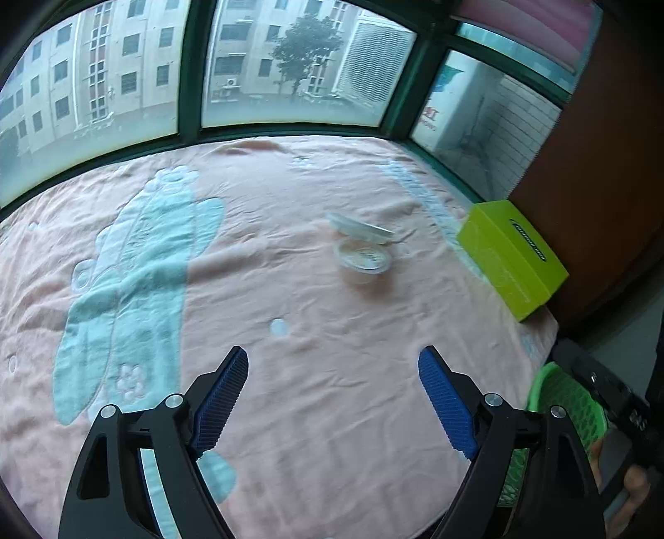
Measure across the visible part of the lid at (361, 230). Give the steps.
True size ≈ 8.2 cm
Endpoints: (328, 219), (389, 240)
Apparent size = √((389 − 328)² + (240 − 219)²) = 65 px
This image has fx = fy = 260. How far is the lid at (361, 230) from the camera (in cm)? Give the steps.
Depth = focal length × true size ÷ apparent size = 260 × 8.2 ÷ 65 = 32.8 cm
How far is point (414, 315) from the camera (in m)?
0.308
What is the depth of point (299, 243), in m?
0.333
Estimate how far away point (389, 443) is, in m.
0.205
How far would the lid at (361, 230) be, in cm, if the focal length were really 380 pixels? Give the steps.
Depth = focal length × true size ÷ apparent size = 380 × 8.2 ÷ 65 = 47.9 cm
